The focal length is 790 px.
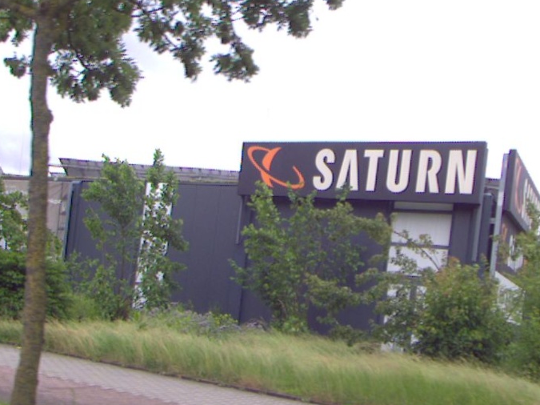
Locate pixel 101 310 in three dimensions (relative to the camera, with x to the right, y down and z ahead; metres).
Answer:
(-4.34, 2.68, 20.19)

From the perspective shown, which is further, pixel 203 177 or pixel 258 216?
pixel 203 177

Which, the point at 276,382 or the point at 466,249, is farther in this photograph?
the point at 466,249

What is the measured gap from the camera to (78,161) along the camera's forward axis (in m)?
33.7

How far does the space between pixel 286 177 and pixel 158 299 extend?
694 cm

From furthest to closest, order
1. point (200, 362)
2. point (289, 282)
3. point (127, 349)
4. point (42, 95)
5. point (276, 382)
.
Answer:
point (289, 282), point (127, 349), point (200, 362), point (276, 382), point (42, 95)

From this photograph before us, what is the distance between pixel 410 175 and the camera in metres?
23.1

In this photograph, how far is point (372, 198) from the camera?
2376 cm

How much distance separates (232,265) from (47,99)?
1581 centimetres

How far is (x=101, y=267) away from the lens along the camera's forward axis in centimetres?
2388

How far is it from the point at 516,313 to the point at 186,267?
535 inches

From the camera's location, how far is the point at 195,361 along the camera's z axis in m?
13.5

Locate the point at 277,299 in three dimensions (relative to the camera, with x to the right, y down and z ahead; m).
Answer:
(0.19, 2.69, 22.61)

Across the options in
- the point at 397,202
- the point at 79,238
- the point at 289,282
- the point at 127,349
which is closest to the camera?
the point at 127,349

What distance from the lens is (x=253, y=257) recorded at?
69.9 ft

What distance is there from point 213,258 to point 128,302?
472 centimetres

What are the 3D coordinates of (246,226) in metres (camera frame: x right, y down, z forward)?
(-0.62, 0.62, 21.44)

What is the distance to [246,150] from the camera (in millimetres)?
26126

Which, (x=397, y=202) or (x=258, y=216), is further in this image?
(x=258, y=216)

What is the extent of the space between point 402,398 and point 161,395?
3530 mm

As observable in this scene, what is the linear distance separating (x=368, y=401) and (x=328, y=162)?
13.6 meters

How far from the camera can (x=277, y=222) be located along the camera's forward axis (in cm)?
2120

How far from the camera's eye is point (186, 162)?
3508 centimetres
